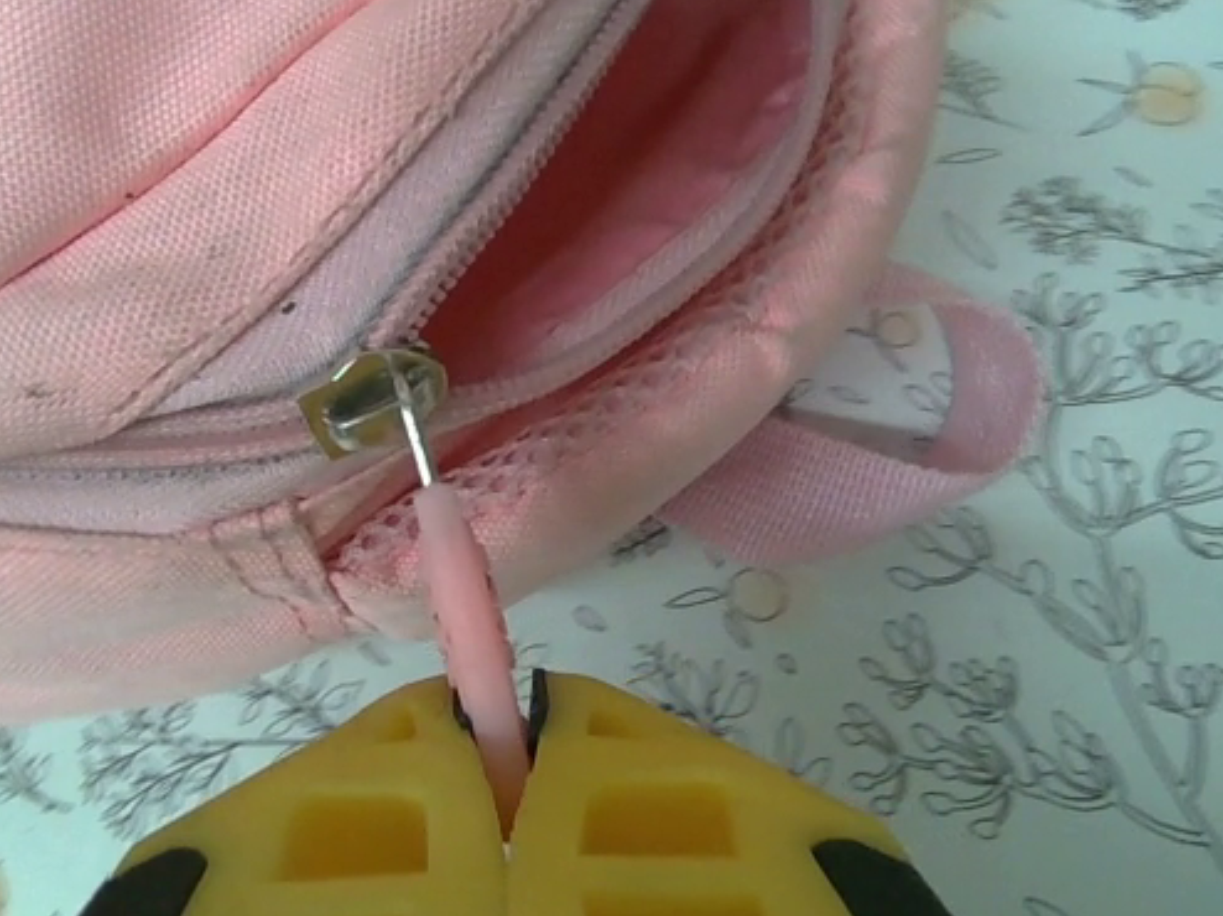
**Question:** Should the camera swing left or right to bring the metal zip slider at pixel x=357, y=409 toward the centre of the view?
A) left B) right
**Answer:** A

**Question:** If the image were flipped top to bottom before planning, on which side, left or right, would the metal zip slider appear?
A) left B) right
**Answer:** A

